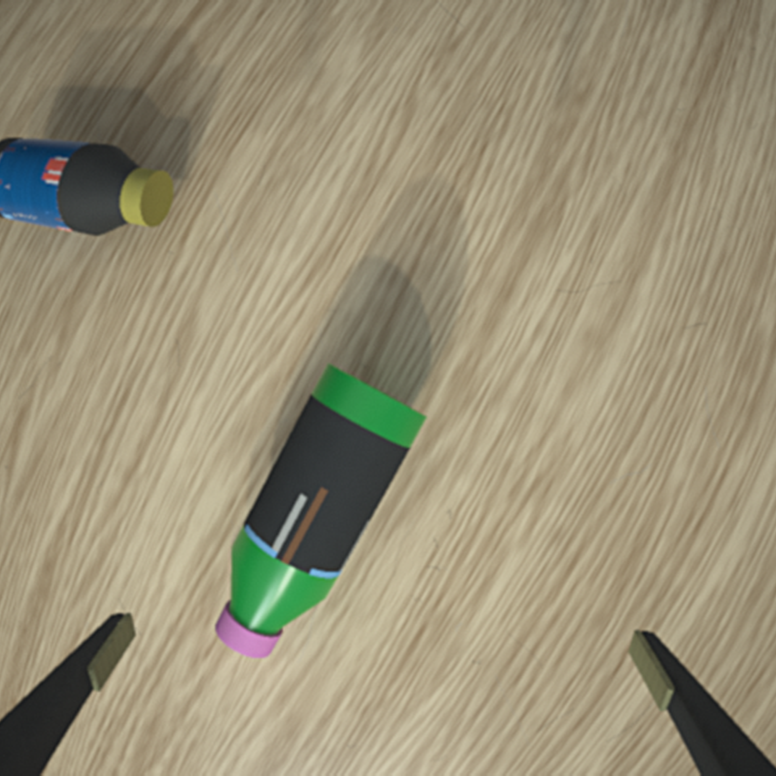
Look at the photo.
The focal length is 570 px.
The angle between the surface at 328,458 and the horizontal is 1°.
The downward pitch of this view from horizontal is 83°.
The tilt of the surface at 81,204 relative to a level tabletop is 46°.
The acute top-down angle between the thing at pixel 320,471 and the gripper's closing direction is 63°.
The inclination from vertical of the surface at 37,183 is 72°.
